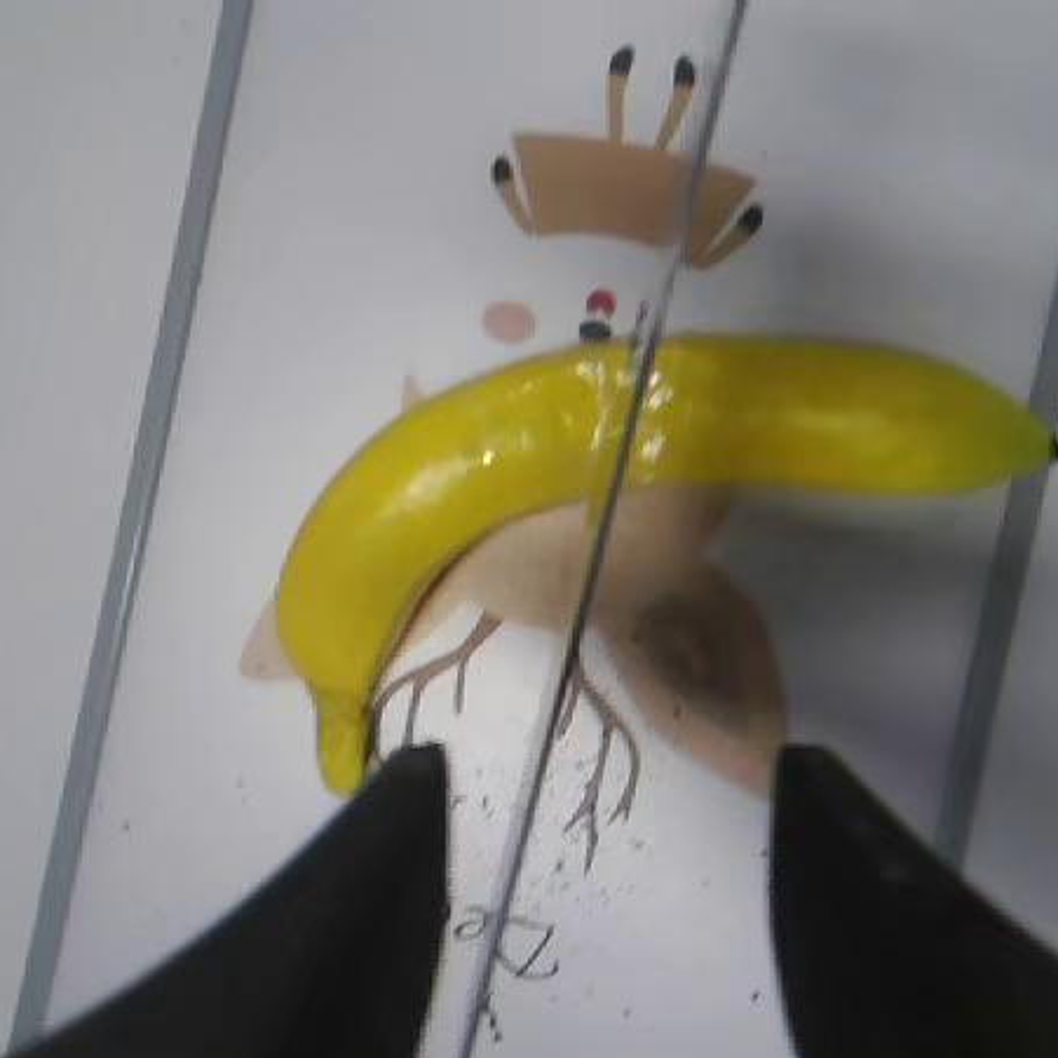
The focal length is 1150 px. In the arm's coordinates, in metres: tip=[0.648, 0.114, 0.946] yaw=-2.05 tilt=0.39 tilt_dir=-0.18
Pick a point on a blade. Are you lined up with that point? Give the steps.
Blade: pixel (573, 618)
Going straight down, the gripper lands at: (679, 667)
Offset right in the image ≈ -0.027 m
Offset up in the image ≈ 0.012 m
Image right, in the arm's axes = (cos(yaw), sin(yaw)) = (cos(-2.05), sin(-2.05)) = (-0.461, -0.887)
Image up, in the arm's axes = (-sin(yaw), cos(yaw)) = (0.887, -0.461)
Move = offset right × image right + offset up × image up = -0.027 × (-0.461, -0.887) + 0.012 × (0.887, -0.461) = (0.023, 0.018) m
New position = tip + move = (0.648, 0.114) + (0.023, 0.018) = (0.671, 0.132) m
Distance to move = √(0.023² + 0.018²) = 0.029 m
Lined up (within 0.02 m)? 0.029 ≥ 0.02, so no
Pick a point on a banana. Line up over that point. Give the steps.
Banana: pixel (817, 423)
Going straight down, the gripper lands at: (679, 667)
Offset right in the image ≈ 0.030 m
Offset up in the image ≈ 0.056 m
Image right, in the arm's axes = (cos(yaw), sin(yaw)) = (cos(-2.05), sin(-2.05)) = (-0.461, -0.887)
Image up, in the arm's axes = (-sin(yaw), cos(yaw)) = (0.887, -0.461)
Move = offset right × image right + offset up × image up = 0.030 × (-0.461, -0.887) + 0.056 × (0.887, -0.461) = (0.036, -0.052) m
New position = tip + move = (0.648, 0.114) + (0.036, -0.052) = (0.684, 0.062) m
Distance to move = √(0.036² + (-0.052)²) = 0.063 m
Lined up to begin with (within 0.02 m)? 0.063 ≥ 0.02, so no
